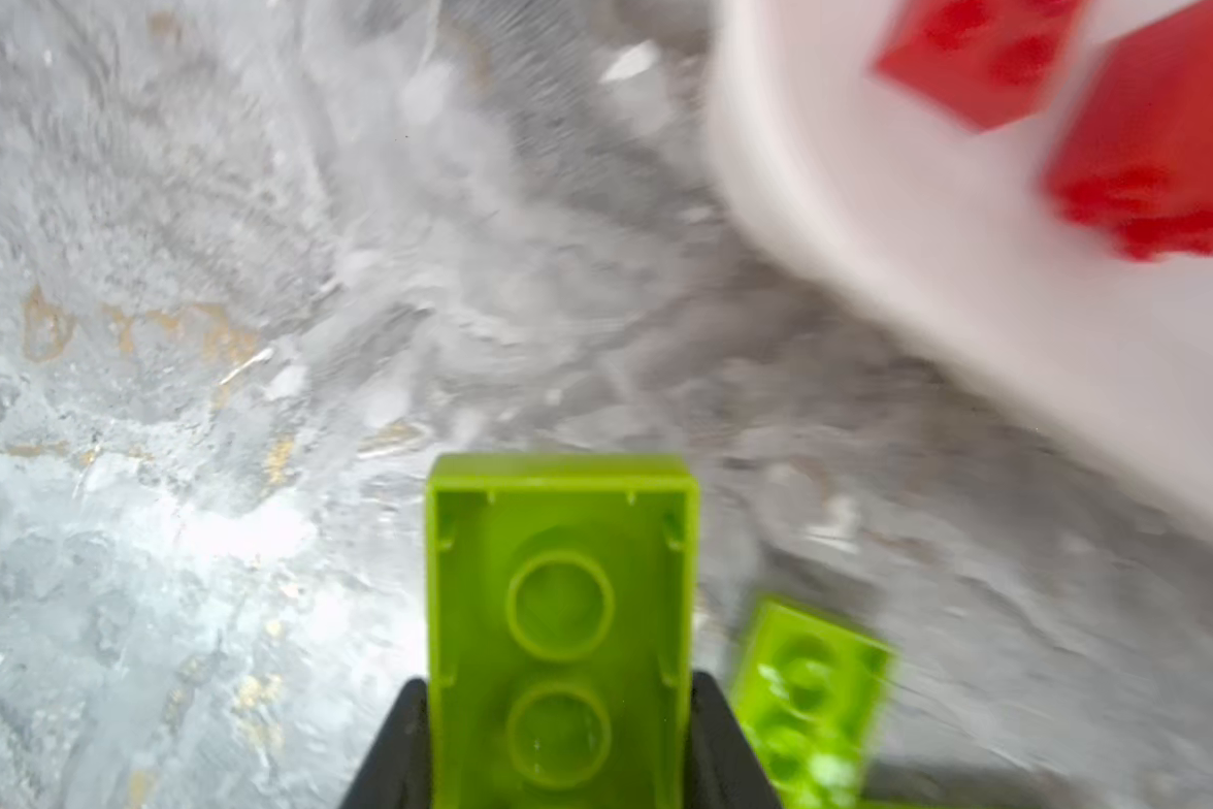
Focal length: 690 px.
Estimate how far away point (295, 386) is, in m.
0.17
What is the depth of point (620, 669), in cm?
7.8
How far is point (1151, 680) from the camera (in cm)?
17.1
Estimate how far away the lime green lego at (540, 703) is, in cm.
7.8
